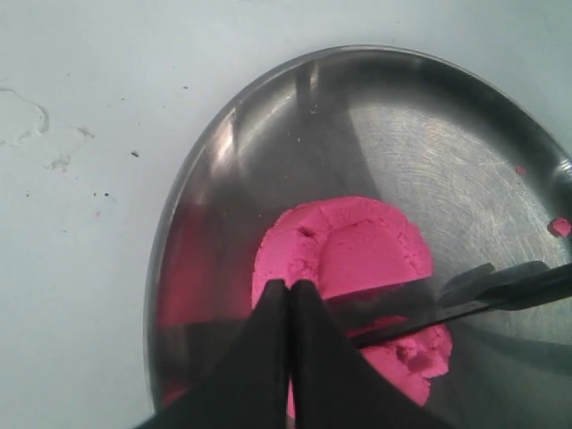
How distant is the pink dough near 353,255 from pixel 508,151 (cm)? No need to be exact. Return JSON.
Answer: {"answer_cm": 15}
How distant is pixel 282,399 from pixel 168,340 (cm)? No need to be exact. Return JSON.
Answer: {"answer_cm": 9}
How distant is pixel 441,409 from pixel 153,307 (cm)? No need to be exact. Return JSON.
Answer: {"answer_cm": 13}
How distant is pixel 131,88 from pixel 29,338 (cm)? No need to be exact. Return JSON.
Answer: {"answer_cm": 10}
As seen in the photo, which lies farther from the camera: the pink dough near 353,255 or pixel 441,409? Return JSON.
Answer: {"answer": "pixel 441,409"}
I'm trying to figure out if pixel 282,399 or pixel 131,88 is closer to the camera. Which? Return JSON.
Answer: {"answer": "pixel 282,399"}
